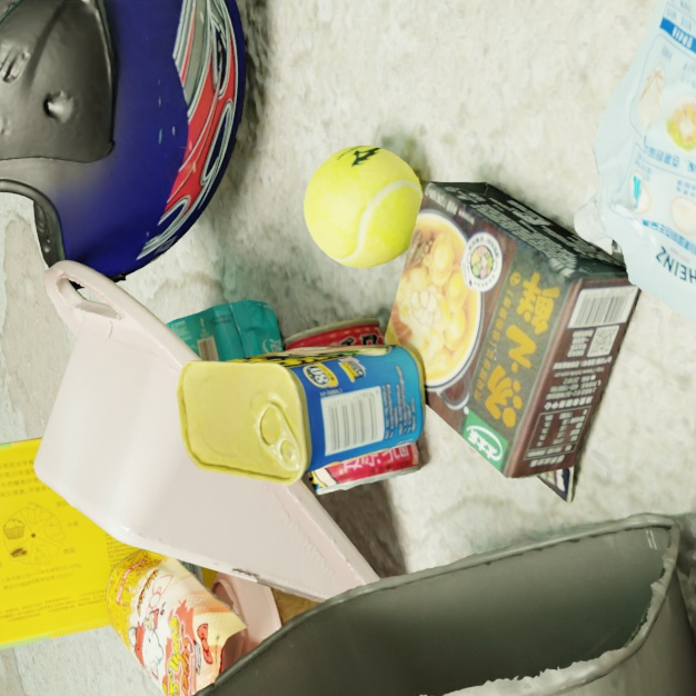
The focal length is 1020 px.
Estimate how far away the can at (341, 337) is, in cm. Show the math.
Opposite edges: (324, 325), (367, 484)
True size ≈ 9.7 cm
Apparent size = √((367 − 324)² + (484 − 325)²) = 165 px
Depth = focal length × true size / apparent size = 1020 × 9.7 / 165 = 60.0 cm
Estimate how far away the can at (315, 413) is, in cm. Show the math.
Opposite edges: (181, 429), (423, 401)
True size ≈ 12.3 cm
Apparent size = √((423 − 181)² + (429 − 401)²) = 244 px
Depth = focal length × true size / apparent size = 1020 × 12.3 / 244 = 51.4 cm
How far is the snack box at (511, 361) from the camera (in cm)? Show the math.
Opposite edges: (550, 219), (473, 448)
True size ≈ 11.8 cm
Apparent size = √((550 − 473)² + (448 − 219)²) = 242 px
Depth = focal length × true size / apparent size = 1020 × 11.8 / 242 = 49.7 cm
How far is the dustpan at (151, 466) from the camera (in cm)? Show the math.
Opposite edges: (48, 270), (327, 599)
True size ≈ 27.8 cm
Apparent size = √((327 − 48)² + (599 − 270)²) = 431 px
Depth = focal length × true size / apparent size = 1020 × 27.8 / 431 = 65.8 cm
